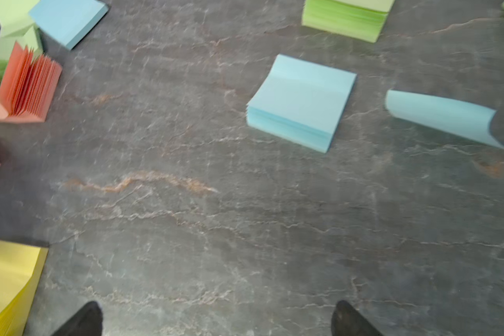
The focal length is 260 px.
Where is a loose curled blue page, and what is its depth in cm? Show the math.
Position in the image: (442, 115)
Edges: (443, 131), (452, 99)
Size in the image = sqrt((452 - 443)^2 + (131 - 99)^2) = 33 px
True size ≈ 2.6 cm
Depth = focal length * true size / size in the image = 260 * 2.6 / 33 = 20.5 cm
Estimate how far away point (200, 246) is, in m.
0.23
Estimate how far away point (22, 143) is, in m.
0.32
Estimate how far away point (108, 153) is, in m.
0.29
